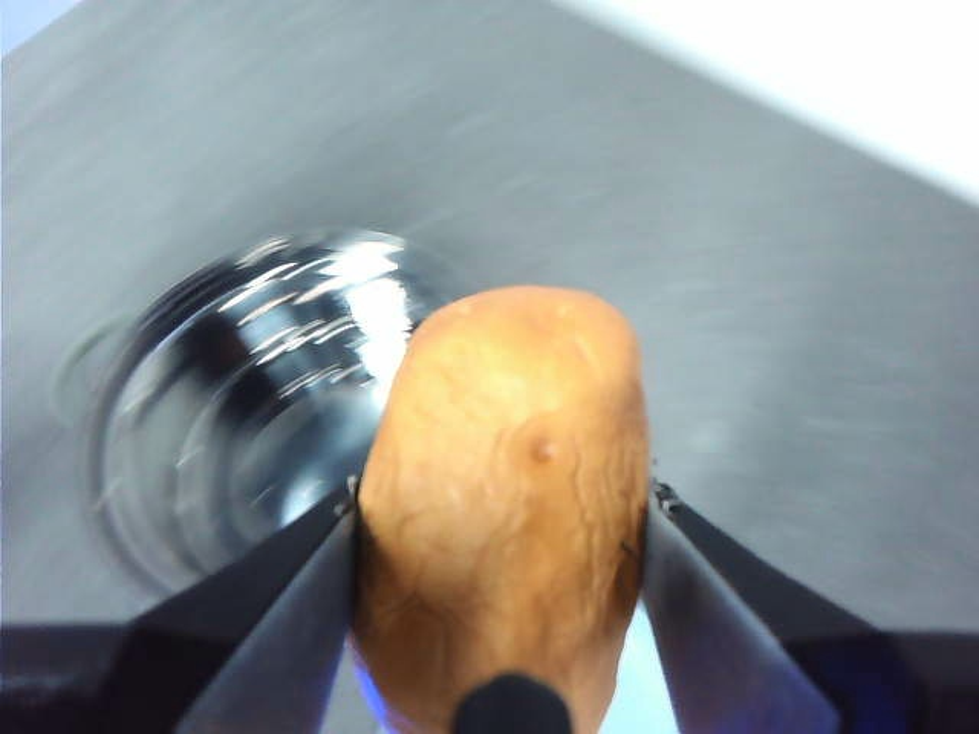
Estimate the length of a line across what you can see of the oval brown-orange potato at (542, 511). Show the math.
Physical size ≈ 4.8 cm
Opposite edges: (359, 505), (643, 515)
Size in the image = sqrt((643 - 359)^2 + (515 - 505)^2) = 284 px
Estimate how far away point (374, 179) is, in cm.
63.1
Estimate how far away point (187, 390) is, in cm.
43.9
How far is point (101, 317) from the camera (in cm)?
56.8
